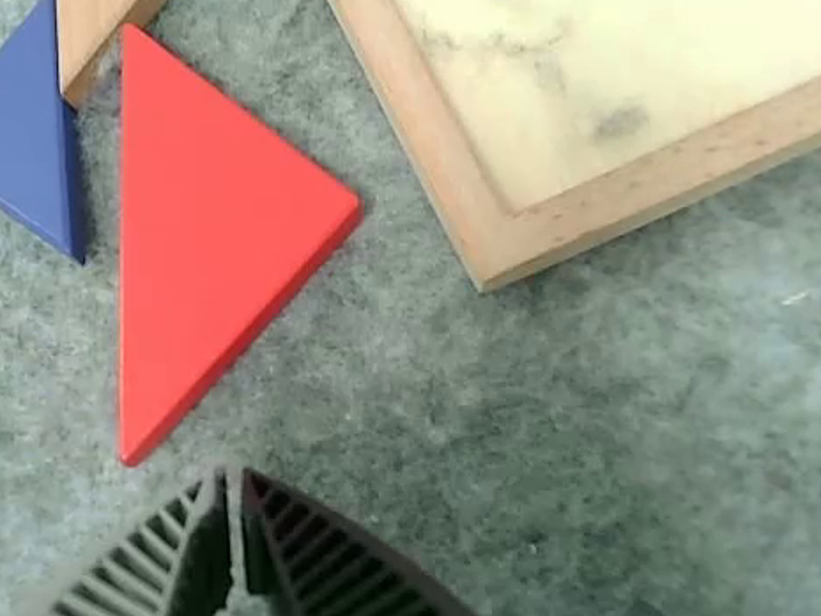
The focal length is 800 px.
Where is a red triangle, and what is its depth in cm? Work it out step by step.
Position in the image: (206, 239)
Edge pixels: (119, 245), (340, 245)
Apparent span = 340 − 119 = 221 px
True span ≈ 4.4 cm
Depth = focal length × true span / apparent span = 800 × 4.4 / 221 = 15.9 cm
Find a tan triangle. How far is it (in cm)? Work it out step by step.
Position in the image: (103, 2)
Edge pixels: (57, 23), (153, 20)
Apparent span = √((153 − 57)² + (23 − 20)²) = 96 px
True span ≈ 2.1 cm
Depth = focal length × true span / apparent span = 800 × 2.1 / 96 = 17.5 cm
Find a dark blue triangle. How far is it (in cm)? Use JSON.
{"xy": [18, 133], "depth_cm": 17.1}
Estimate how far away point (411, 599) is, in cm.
9.6
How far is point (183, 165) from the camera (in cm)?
16.1
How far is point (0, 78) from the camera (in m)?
0.175
